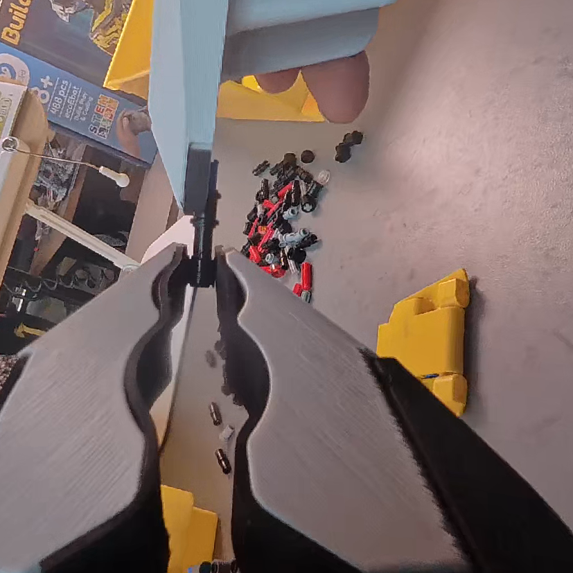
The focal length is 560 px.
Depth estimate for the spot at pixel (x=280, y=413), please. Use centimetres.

Approximately 8.5 centimetres

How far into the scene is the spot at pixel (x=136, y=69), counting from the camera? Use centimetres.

Approximately 53.9 centimetres

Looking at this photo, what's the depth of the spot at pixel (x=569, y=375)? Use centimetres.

Approximately 17.4 centimetres

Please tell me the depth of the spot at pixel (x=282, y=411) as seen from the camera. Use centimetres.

Approximately 8.5 centimetres

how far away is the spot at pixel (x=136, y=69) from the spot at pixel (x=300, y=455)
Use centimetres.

Approximately 53.9 centimetres

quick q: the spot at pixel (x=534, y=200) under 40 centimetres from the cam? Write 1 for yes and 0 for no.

1

